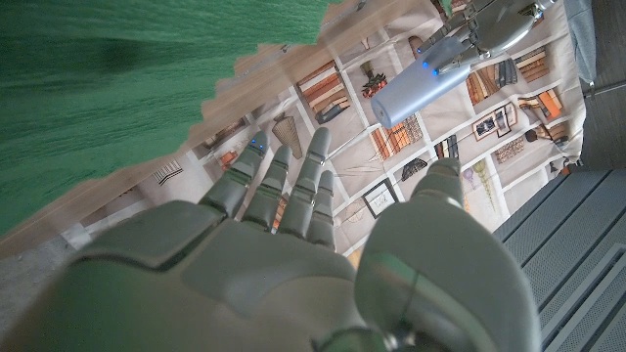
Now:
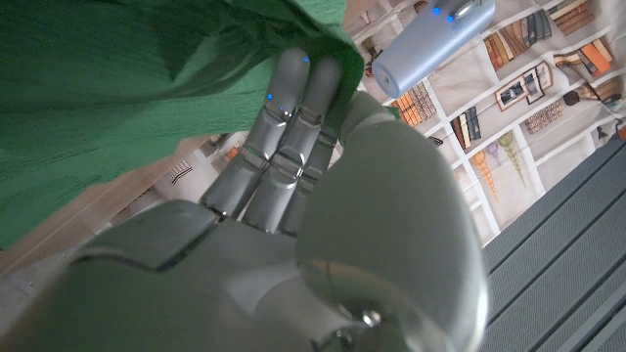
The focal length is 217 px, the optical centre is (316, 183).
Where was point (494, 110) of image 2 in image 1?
[471, 139]
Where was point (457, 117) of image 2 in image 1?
[440, 143]
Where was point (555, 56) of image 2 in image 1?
[519, 99]
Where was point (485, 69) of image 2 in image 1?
[465, 103]
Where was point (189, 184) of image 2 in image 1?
[179, 185]
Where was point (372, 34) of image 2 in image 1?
[370, 59]
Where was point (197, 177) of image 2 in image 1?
[188, 179]
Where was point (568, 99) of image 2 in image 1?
[528, 136]
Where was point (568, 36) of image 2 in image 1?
[530, 84]
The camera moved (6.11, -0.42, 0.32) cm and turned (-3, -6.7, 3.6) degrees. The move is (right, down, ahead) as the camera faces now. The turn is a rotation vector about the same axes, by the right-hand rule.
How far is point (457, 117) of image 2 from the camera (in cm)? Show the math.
Same point in image 1: (440, 143)
Lens distortion: small
Without the rotation = (440, 143) rotated by (3, 6.7, -3.6) degrees = (475, 118)
Parallax in x = 475 - 457 = 18 px
Pixels from centre = 475 - 316 = 159 px
Depth = (focal length * move right - pixels from centre * move ahead) / parallax = (217 * 6.11 - 159 * 0.32) / 18 = (1325.87 - 50.88) / 18 = 1274.99 / 18 = 70.8 cm
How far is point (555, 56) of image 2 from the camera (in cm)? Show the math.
Same point in image 1: (519, 99)
Lens distortion: small, but non-square pixels can throw off triangulation
Estimated depth: about 72.5 cm
